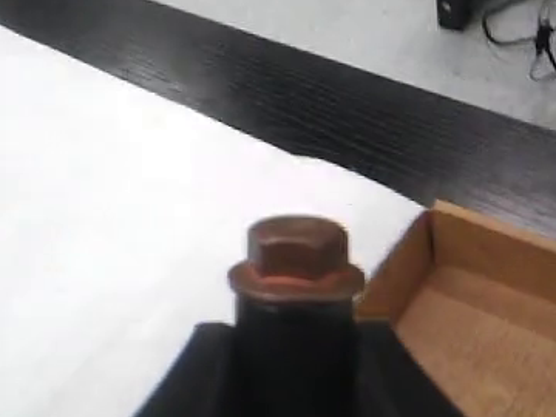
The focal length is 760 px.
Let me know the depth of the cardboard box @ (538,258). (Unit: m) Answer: 0.358 metres
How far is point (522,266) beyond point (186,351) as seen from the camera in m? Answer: 0.262 metres
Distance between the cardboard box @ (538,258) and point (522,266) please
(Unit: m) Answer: 0.011 metres
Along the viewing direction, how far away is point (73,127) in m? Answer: 0.562 metres
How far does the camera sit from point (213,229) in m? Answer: 0.465 metres
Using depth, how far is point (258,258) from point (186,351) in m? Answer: 0.016 metres
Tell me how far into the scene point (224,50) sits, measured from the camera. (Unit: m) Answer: 0.626 metres
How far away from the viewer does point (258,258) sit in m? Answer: 0.109 metres
